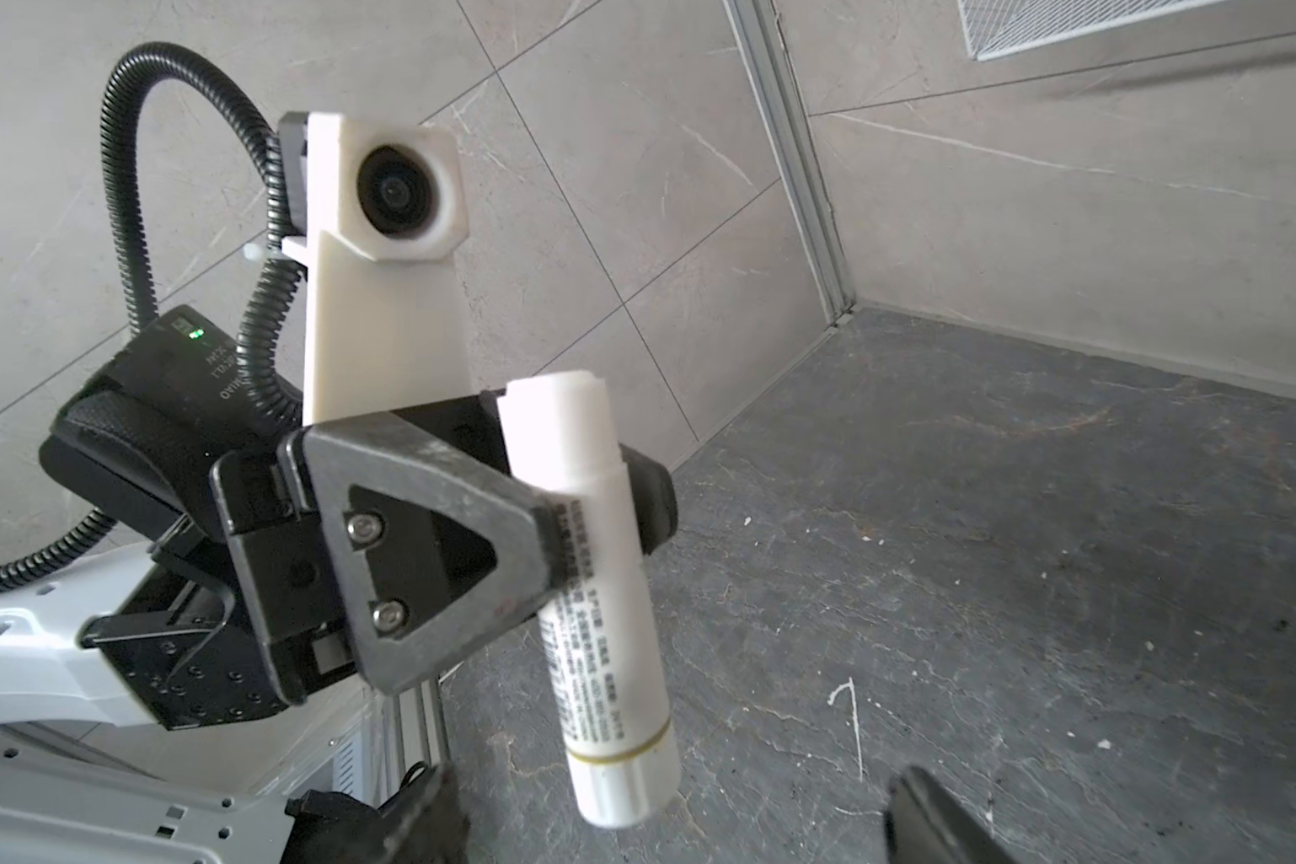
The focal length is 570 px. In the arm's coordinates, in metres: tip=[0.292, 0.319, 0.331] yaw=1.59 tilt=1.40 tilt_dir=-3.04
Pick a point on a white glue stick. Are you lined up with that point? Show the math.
White glue stick: pixel (597, 628)
Going straight down, the gripper lands: below the image
Gap right in the image ≈ -0.012 m
Gap up in the image ≈ 0.029 m
Image right, in the arm's axes = (cos(yaw), sin(yaw)) = (cos(1.59), sin(1.59)) = (-0.019, 1.000)
Image up, in the arm's axes = (-sin(yaw), cos(yaw)) = (-1.000, -0.019)
Move = gap right * image right + gap up * image up = -0.012 * (-0.019, 1.000) + 0.029 * (-1.000, -0.019) = (-0.029, -0.013) m
New position = tip + move = (0.292, 0.319) + (-0.029, -0.013) = (0.263, 0.306) m
Length of the move = sqrt((-0.029)^2 + (-0.013)^2) = 0.032 m
Lined up (within 0.02 m)? 0.032 >= 0.02, so no
